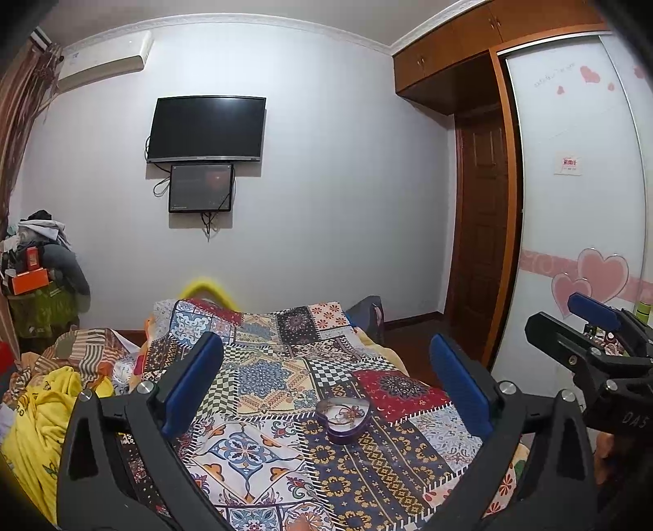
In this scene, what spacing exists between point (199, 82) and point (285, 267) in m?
1.412

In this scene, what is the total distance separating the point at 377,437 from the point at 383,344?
138.8cm

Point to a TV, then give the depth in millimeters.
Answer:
(206,129), 1211 millimeters

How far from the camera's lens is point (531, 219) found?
90.4 centimetres

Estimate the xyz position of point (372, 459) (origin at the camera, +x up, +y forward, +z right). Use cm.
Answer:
(-30.0, 29.4, 6.9)

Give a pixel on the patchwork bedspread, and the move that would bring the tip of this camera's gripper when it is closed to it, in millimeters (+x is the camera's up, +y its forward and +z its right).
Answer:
(261,376), offset (-216, 378, -146)

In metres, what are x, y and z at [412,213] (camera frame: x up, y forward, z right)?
(0.418, 1.952, 0.695)

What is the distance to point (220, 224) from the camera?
1.429 meters

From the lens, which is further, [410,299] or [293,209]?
[410,299]

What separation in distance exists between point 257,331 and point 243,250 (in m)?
0.769

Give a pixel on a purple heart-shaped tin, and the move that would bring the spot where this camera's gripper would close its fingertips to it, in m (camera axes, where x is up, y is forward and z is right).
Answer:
(345,421), offset (-0.231, 0.234, 0.031)

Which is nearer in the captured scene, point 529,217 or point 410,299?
point 529,217

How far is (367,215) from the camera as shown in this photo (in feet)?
5.898

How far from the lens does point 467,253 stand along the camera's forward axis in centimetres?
194.3

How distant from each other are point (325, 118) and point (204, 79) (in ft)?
2.964

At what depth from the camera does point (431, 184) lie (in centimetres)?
198.6

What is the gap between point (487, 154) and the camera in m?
1.623

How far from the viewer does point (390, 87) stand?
167.0 centimetres

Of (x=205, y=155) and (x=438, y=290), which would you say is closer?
(x=205, y=155)

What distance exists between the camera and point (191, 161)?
1232 millimetres
